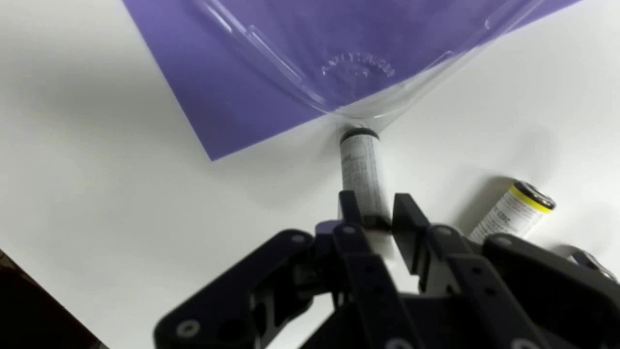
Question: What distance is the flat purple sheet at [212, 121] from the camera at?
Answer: I'd say 238 mm.

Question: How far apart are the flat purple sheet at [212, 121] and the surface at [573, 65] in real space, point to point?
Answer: Close to 210 mm.

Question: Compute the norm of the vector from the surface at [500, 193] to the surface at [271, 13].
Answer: It comes to 173 mm.

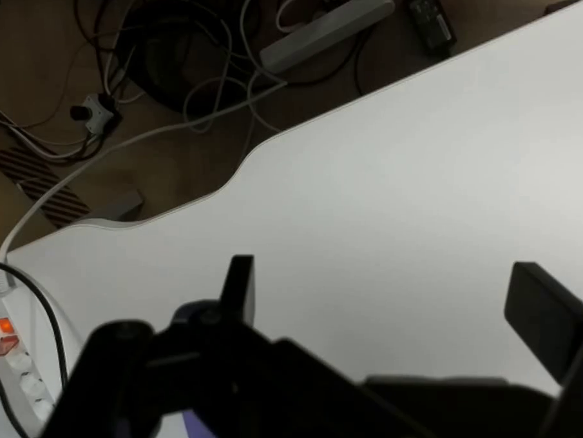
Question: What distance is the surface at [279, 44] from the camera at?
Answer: I'd say 1132 mm.

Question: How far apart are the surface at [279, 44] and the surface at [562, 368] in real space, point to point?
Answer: Close to 1106 mm.

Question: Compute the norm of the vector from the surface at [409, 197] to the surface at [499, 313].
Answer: It comes to 150 mm.

